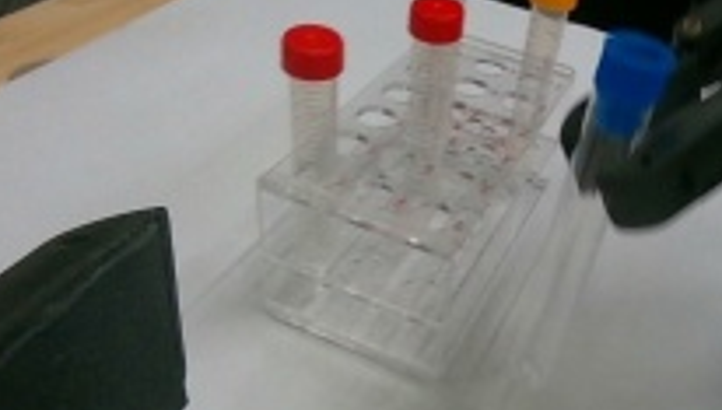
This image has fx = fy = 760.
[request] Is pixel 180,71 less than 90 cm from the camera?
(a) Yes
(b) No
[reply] a
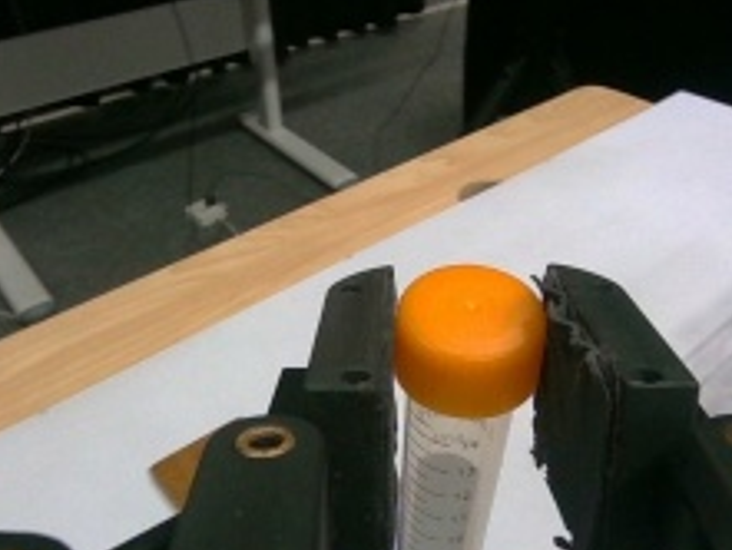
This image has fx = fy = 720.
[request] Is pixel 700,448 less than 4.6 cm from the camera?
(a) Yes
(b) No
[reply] b
